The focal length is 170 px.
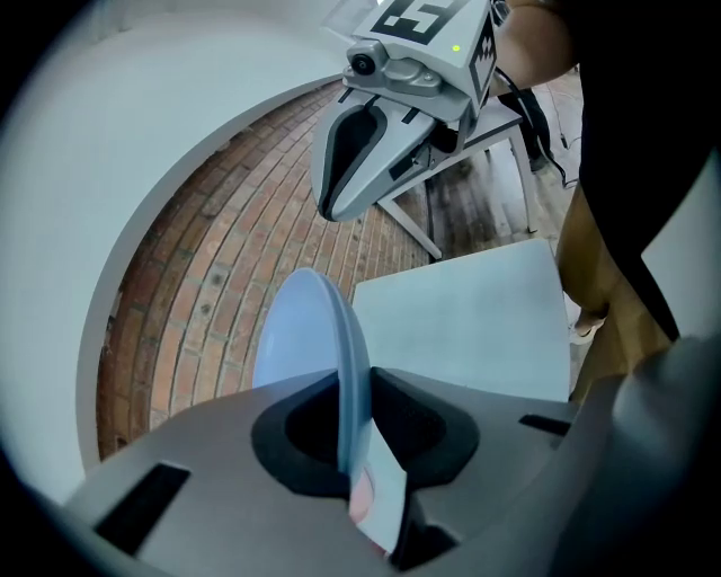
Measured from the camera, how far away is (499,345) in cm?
26.6

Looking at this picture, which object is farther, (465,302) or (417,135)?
(465,302)

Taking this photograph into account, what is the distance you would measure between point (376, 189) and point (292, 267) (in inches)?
19.96

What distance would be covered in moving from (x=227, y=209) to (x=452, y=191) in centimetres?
183.7

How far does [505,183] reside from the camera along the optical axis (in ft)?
3.376

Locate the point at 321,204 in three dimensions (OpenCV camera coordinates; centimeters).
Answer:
(-2.9, -6.4, 12.3)

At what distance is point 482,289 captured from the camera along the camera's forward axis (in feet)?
1.085

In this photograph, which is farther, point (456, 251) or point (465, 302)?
point (456, 251)

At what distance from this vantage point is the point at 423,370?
36.7cm

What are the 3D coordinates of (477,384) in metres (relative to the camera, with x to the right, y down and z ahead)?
(0.231, 0.190, 0.269)

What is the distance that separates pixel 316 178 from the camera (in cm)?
12.1

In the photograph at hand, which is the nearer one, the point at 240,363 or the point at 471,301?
the point at 471,301

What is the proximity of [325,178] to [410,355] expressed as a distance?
1.373ft

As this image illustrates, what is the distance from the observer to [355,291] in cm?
70.1

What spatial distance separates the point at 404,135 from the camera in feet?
0.295

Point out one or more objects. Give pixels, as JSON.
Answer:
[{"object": "blue plate", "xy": [306, 337]}]

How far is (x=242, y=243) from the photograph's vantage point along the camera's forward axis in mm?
464

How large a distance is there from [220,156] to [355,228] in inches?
25.42
